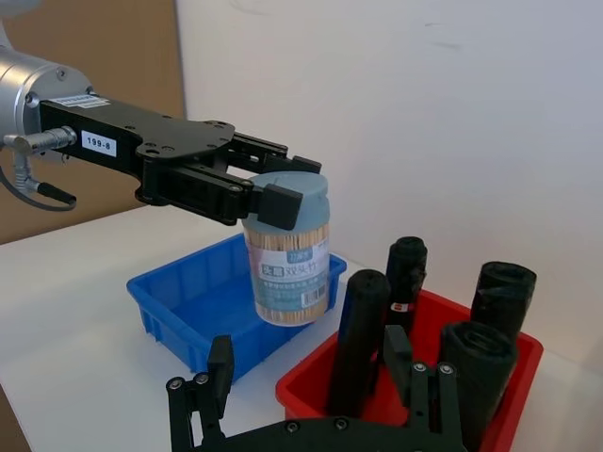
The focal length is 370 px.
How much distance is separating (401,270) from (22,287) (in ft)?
1.797

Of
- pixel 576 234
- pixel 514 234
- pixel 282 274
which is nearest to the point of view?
pixel 282 274

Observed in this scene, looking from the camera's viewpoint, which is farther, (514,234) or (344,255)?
(344,255)

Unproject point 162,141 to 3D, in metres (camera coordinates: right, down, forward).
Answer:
(-0.068, -0.042, 0.182)

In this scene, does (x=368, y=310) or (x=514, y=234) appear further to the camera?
(x=514, y=234)

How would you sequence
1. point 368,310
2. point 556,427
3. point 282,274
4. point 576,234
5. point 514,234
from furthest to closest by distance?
1. point 514,234
2. point 576,234
3. point 556,427
4. point 368,310
5. point 282,274

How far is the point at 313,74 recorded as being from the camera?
0.592m

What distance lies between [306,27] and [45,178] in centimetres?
54.3

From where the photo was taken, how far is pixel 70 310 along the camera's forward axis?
1.671 ft

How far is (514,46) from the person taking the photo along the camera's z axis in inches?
15.93

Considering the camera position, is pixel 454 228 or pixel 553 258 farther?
pixel 454 228

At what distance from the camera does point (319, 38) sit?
56.4 cm

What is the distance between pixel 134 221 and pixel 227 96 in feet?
1.017

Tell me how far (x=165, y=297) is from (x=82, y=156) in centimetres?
33.5

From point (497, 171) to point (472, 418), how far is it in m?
0.305

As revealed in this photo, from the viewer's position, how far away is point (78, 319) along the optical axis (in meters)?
0.494

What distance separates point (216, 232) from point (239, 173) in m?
0.147

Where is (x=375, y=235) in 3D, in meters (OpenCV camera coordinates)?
(0.124, 0.015, 0.611)

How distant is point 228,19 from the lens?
2.214 feet

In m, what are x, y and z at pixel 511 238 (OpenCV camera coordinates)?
(0.267, 0.015, 0.467)

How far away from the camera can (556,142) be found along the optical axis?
40.5 cm

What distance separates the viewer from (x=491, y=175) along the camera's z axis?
0.461 metres

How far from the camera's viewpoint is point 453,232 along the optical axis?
51.8 centimetres
